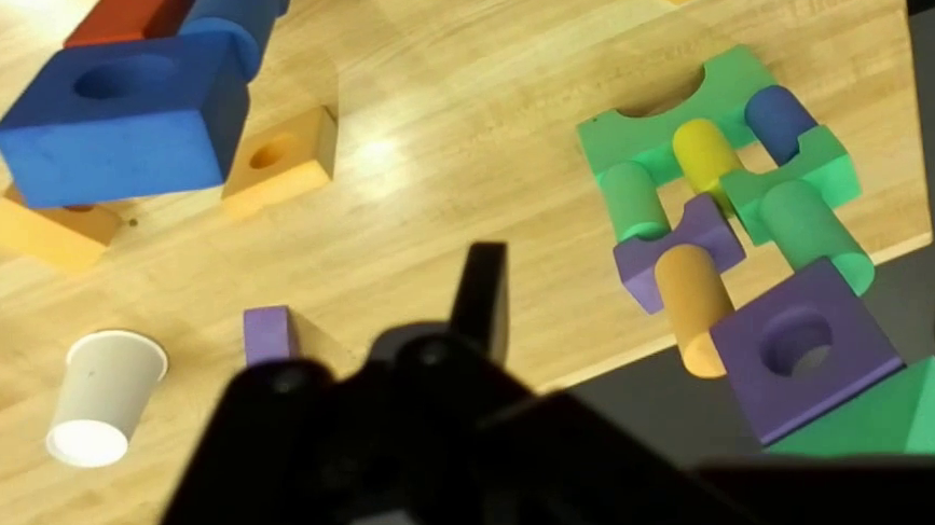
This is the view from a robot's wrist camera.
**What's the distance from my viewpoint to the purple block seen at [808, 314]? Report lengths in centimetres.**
39.4 centimetres

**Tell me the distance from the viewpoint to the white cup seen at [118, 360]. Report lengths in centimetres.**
66.2 centimetres

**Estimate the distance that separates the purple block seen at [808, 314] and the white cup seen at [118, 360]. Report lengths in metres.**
0.574 metres

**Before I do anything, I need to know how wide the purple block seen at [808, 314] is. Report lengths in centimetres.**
7.4 centimetres

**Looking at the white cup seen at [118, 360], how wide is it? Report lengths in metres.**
0.068 metres

